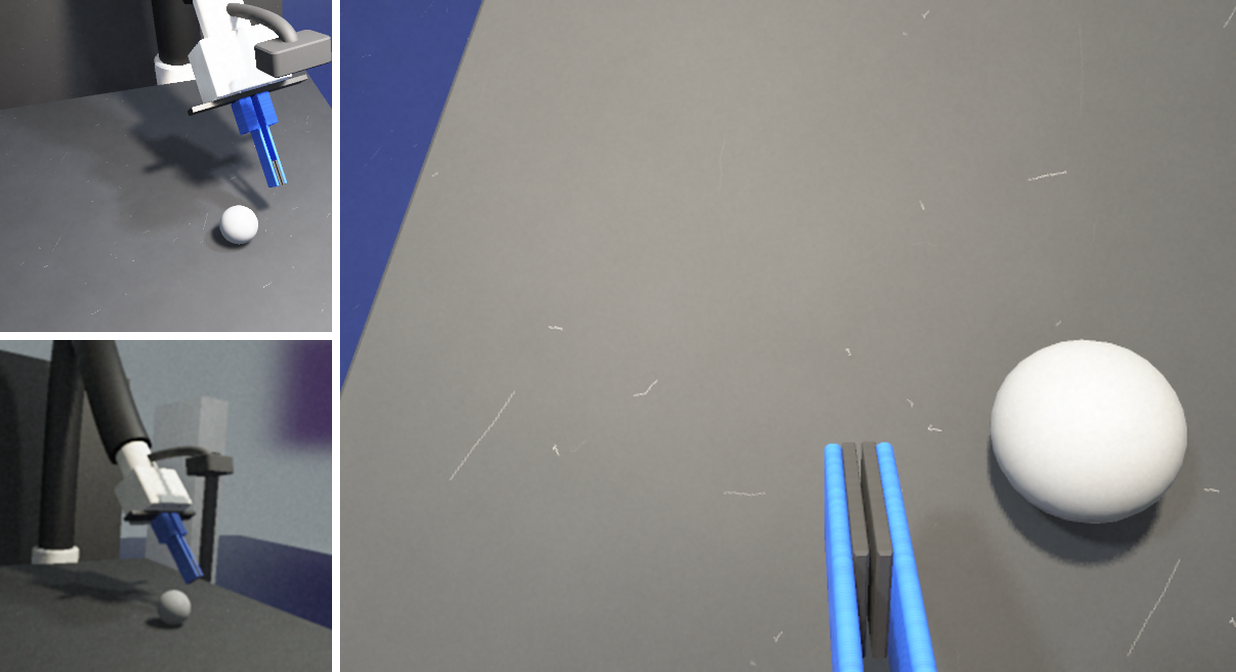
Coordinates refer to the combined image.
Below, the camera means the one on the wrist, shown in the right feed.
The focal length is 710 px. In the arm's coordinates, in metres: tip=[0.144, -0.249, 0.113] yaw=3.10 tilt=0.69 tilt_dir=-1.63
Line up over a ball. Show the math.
Ball: pixel (1088, 432)
Going straight down, the gripper lands at: (840, 486)
Error right in the picture ≈ 0.046 m
Error up in the picture ≈ 0.011 m
Picture right, in the arm's axes = (cos(yaw), sin(yaw)) = (cos(3.10), sin(3.10)) = (-0.999, 0.042)
Picture up, in the arm's axes = (-sin(yaw), cos(yaw)) = (-0.042, -0.999)
Move = error right × picture right + error up × picture up = 0.046 × (-0.999, 0.042) + 0.011 × (-0.042, -0.999) = (-0.046, -0.009) m
Goal = tip + move = (0.144, -0.249) + (-0.046, -0.009) = (0.098, -0.258) m
Length of the move = √((-0.046)² + (-0.009)²) = 0.047 m
Lined up to begin with (within 0.02 m)? 0.047 ≥ 0.02, so no
